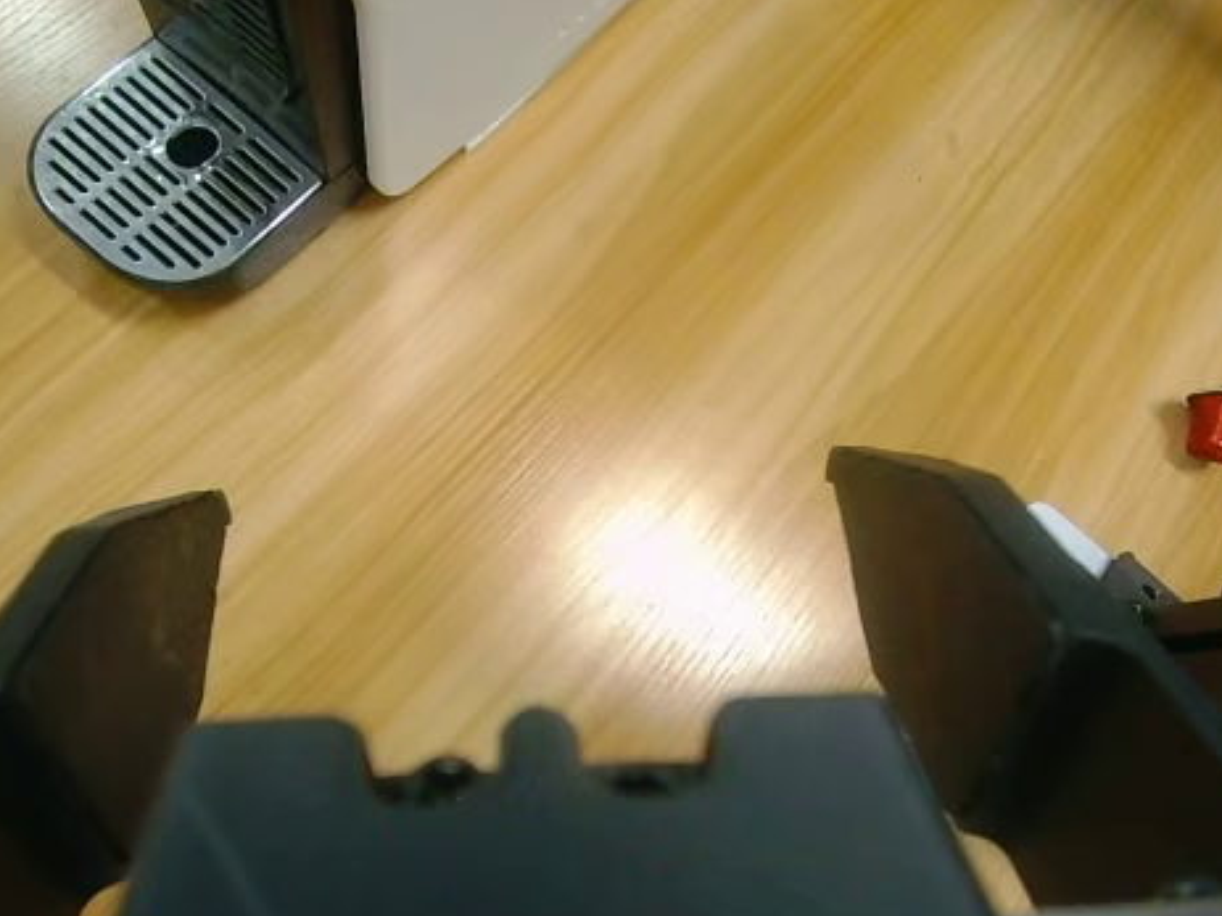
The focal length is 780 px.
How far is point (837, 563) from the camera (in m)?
0.313
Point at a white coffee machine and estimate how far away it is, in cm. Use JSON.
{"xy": [354, 19], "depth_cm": 22.6}
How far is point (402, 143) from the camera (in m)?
0.283
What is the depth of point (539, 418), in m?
0.307
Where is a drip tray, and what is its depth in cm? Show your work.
Pixel: (157, 170)
Edges: (78, 98), (250, 255)
Size in the image = √((250 − 78)² + (255 − 98)²) = 233 px
Actual size ≈ 8.3 cm
Distance = focal length × actual size ÷ size in the image = 780 × 8.3 ÷ 233 = 27.8 cm
